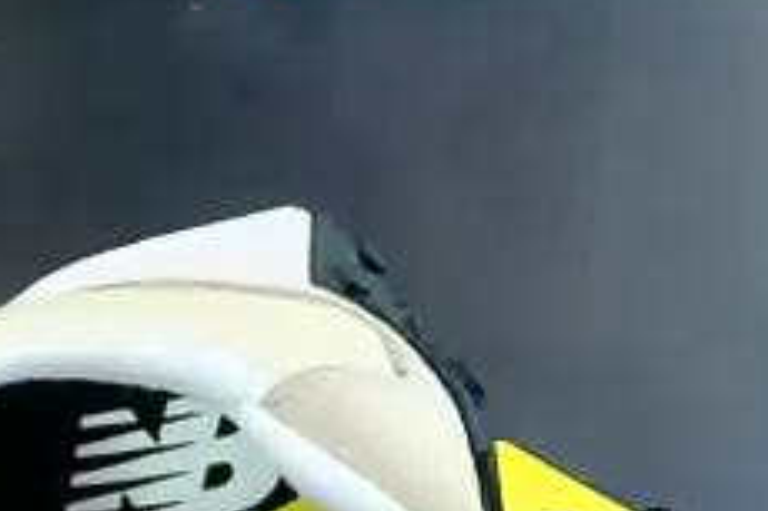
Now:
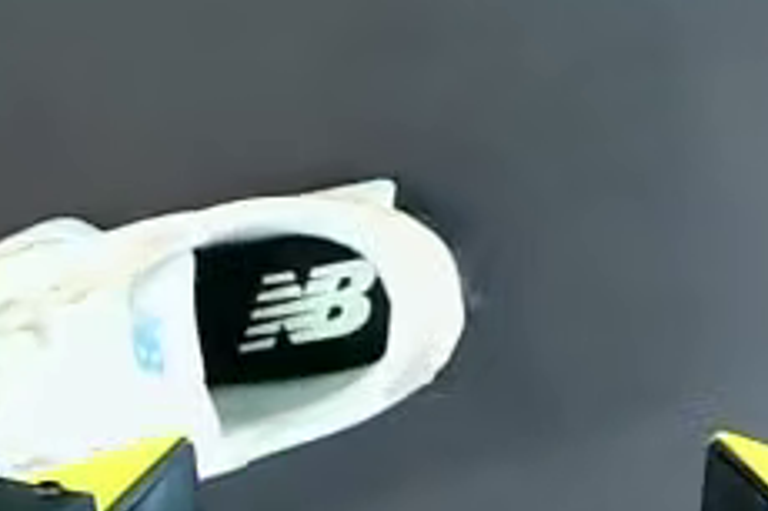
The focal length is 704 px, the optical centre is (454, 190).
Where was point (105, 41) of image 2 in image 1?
out of view
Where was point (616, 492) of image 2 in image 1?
out of view
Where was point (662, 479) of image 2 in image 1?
out of view
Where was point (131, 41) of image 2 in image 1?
out of view
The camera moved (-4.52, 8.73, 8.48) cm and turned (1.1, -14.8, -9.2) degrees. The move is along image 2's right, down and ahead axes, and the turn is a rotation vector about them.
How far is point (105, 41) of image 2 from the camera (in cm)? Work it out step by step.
Same point in image 1: out of view, so can't triangulate
Depth: about 30.3 cm
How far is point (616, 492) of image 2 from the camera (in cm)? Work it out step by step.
Same point in image 1: out of view, so can't triangulate
Depth: about 32.9 cm
